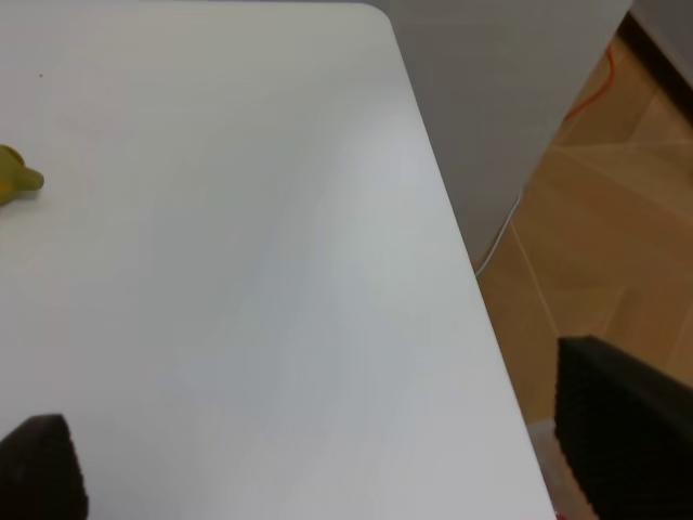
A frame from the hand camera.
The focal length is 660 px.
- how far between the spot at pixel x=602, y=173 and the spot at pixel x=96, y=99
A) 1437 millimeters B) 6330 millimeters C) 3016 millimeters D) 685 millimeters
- A) 1437 millimeters
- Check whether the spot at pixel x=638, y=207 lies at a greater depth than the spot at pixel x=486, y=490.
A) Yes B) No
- A) Yes
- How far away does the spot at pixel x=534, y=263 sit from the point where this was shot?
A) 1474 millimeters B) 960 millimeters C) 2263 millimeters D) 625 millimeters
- A) 1474 millimeters
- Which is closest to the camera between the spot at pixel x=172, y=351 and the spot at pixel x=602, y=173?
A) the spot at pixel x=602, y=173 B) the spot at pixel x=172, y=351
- B) the spot at pixel x=172, y=351
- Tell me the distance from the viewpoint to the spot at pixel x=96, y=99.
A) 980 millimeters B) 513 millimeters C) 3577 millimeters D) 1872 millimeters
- B) 513 millimeters
